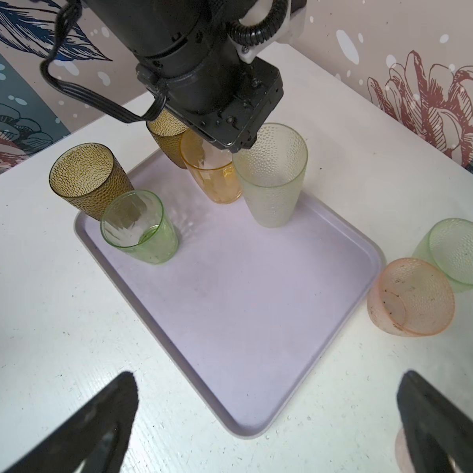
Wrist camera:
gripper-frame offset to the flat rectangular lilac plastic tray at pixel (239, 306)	Left by 34 mm, down by 146 mm and forward by 203 mm.
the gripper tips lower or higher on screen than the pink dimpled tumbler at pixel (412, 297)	Lower.
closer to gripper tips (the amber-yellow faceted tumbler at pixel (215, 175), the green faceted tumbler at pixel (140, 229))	The amber-yellow faceted tumbler.
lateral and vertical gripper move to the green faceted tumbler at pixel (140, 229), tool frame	Left by 180 mm and down by 81 mm.
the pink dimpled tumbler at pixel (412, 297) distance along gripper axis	191 mm.
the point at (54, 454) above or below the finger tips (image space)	Below.
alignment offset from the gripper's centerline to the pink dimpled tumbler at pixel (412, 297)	Right by 177 mm and down by 123 mm.
